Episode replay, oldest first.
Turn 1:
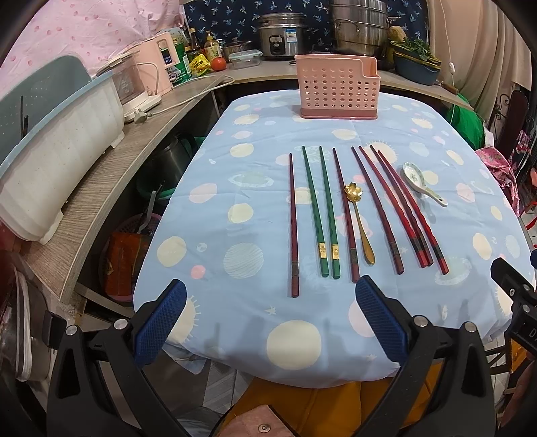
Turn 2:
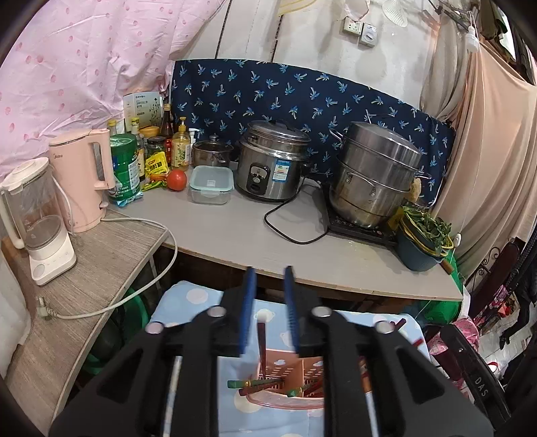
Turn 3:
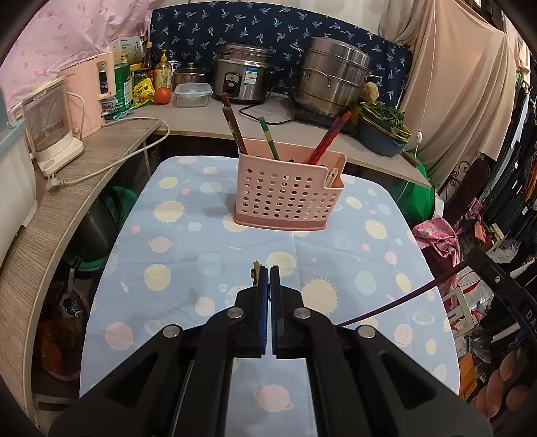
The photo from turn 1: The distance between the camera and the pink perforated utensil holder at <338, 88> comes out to 355 millimeters.
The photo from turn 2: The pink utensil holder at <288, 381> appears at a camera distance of 259 millimeters.
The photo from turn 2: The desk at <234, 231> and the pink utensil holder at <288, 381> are 406 millimeters apart.
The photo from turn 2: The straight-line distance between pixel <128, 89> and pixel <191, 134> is 376 millimeters.
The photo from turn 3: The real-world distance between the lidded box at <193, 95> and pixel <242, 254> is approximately 625 millimeters.
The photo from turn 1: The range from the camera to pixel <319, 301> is 194 millimeters.
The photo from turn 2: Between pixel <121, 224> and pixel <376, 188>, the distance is 719 millimeters.
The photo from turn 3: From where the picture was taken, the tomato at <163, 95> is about 641 millimeters away.
